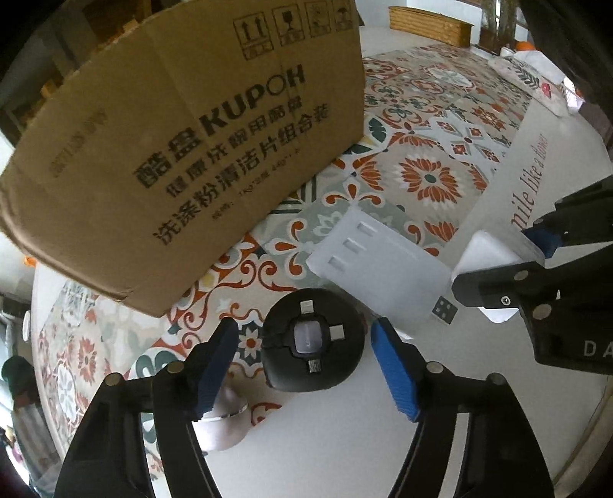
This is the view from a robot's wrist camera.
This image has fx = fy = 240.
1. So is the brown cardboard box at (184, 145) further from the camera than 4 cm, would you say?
yes
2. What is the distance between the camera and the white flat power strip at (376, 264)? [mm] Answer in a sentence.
The camera sees the white flat power strip at (376, 264) at a depth of 126 mm.
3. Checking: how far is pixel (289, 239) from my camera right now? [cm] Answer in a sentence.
Along the camera's viewing axis, pixel (289, 239) is 16.3 cm out.
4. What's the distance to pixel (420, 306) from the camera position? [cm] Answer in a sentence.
Seen from the camera, pixel (420, 306) lies at a depth of 11.3 cm.
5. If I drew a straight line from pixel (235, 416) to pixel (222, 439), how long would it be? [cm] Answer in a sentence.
As the crow flies, pixel (235, 416) to pixel (222, 439) is 1.9 cm.
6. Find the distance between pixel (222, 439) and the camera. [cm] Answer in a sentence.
Measured from the camera, pixel (222, 439) is 9.5 cm away.
